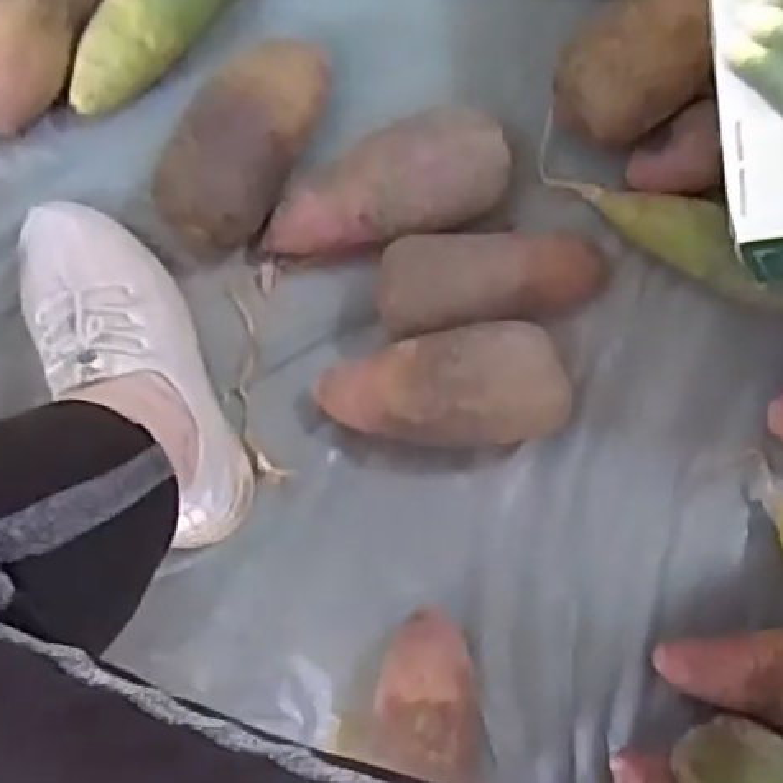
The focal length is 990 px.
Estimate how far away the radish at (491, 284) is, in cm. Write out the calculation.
Opposite edges: (376, 290), (604, 258)
Actual size ≈ 15.5 cm
Apparent size = sqrt((604 - 376)^2 + (290 - 258)^2) = 230 px
Depth = focal length * actual size / apparent size = 990 * 15.5 / 230 = 66.7 cm
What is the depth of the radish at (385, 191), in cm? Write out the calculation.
Opposite edges: (274, 211), (511, 158)
Actual size ≈ 16.3 cm
Apparent size = sqrt((511 - 274)^2 + (211 - 158)^2) = 243 px
Depth = focal length * actual size / apparent size = 990 * 16.3 / 243 = 66.4 cm
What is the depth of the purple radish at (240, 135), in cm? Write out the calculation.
Opposite edges: (300, 39), (193, 254)
Actual size ≈ 15.9 cm
Apparent size = sqrt((300 - 193)^2 + (254 - 39)^2) = 240 px
Depth = focal length * actual size / apparent size = 990 * 15.9 / 240 = 65.6 cm
